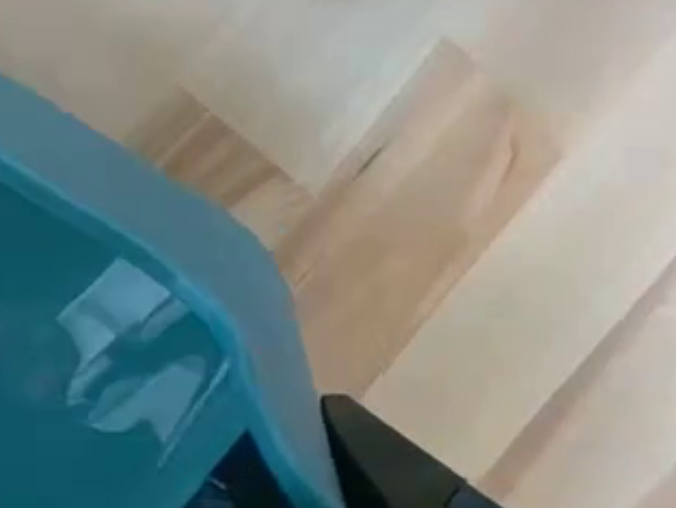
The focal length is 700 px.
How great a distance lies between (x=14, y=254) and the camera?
144 millimetres

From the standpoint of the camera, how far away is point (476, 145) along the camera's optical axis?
7.05 inches

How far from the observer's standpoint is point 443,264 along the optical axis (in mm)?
184

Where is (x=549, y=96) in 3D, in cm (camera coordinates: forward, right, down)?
(18.1, 5.1, -3.8)

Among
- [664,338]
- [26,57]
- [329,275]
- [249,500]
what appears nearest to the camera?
[249,500]

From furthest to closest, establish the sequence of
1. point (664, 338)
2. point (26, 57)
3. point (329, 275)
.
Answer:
point (664, 338) > point (329, 275) > point (26, 57)

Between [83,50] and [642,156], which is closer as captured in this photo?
[83,50]

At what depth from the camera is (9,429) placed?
152 mm

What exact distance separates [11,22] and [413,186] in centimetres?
9.9

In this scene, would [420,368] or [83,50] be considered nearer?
[83,50]

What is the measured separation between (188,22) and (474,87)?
0.07 meters

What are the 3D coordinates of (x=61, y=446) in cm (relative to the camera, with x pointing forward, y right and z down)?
(15.5, -6.5, 4.5)

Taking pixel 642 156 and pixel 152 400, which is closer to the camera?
pixel 152 400

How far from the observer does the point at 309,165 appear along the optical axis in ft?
0.56

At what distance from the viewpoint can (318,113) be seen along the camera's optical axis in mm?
167

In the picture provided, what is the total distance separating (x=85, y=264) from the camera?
146mm

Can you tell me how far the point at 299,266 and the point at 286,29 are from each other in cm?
5.5

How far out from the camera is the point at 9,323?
0.15 meters

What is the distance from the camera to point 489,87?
0.18 metres

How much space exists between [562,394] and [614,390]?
0.62 inches

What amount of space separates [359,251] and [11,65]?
0.09 m

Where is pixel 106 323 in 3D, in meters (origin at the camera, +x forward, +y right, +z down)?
(0.150, -0.051, 0.015)
